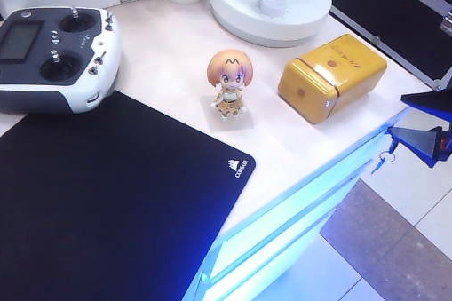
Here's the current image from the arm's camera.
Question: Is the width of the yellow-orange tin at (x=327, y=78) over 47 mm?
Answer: yes

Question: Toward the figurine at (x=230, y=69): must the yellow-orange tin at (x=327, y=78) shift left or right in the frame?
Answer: left

